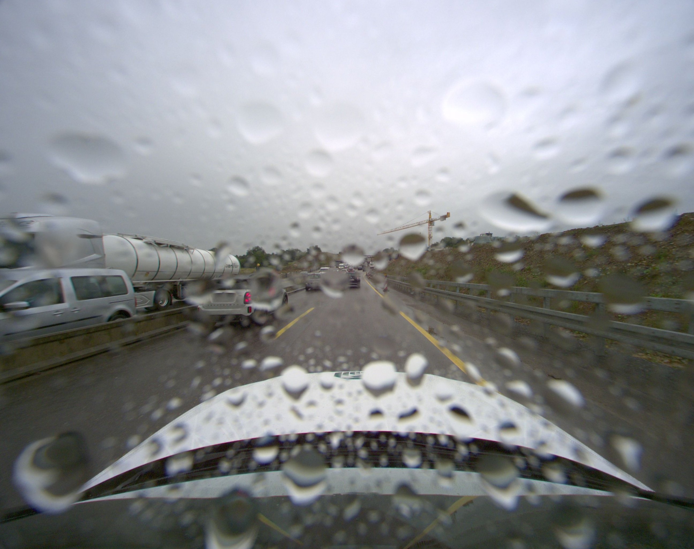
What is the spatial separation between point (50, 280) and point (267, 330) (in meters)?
4.51

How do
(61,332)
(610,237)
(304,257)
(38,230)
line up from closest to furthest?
(61,332), (38,230), (610,237), (304,257)

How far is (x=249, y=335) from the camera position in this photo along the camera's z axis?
687cm

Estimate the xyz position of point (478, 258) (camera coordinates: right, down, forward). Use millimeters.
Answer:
(12792, -1404, 26192)

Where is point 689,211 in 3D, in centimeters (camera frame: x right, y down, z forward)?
(1498, -268, 1152)

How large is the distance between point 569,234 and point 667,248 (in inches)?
292

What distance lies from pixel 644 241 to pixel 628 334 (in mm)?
11977

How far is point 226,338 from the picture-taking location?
21.6 feet

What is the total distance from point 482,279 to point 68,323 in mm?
21488

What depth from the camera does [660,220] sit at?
40.4ft

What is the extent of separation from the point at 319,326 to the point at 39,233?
9045 mm

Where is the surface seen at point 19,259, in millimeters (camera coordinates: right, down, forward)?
(-10181, -406, 7966)

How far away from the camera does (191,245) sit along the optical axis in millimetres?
14881

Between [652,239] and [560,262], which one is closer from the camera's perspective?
[652,239]

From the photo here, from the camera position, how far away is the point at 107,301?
634 cm

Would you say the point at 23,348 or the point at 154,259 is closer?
the point at 23,348

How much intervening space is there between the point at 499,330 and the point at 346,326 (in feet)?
13.5

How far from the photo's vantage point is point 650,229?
1205 centimetres

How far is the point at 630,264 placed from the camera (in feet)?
35.9

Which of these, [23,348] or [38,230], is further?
[38,230]

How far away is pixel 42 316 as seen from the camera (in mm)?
5051

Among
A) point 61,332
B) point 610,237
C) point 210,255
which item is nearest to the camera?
point 61,332

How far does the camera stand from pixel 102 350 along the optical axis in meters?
5.30
